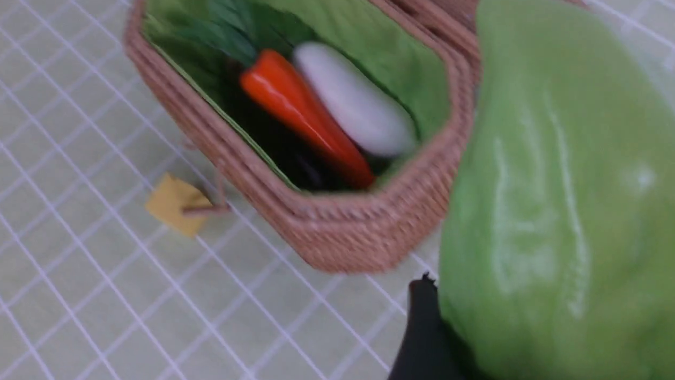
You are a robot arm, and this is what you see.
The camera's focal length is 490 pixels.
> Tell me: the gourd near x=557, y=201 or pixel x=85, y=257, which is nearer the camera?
gourd near x=557, y=201
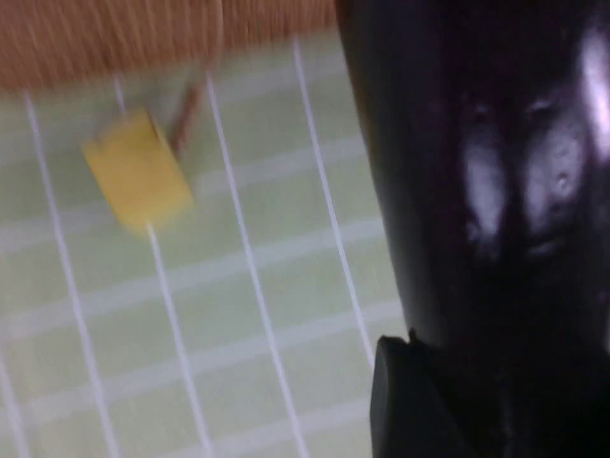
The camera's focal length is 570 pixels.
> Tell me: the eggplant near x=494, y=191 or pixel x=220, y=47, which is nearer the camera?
eggplant near x=494, y=191
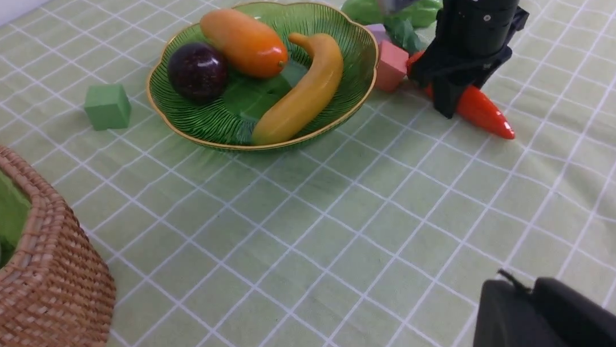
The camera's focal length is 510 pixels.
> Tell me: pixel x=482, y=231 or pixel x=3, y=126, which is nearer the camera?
pixel x=482, y=231
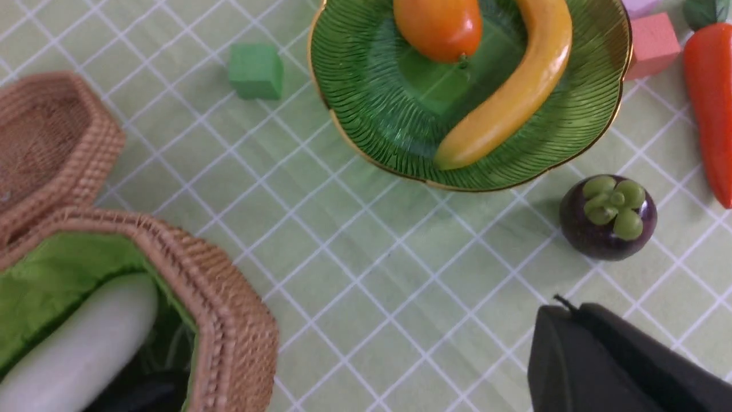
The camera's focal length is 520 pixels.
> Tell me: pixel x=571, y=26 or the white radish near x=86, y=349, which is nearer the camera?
white radish near x=86, y=349
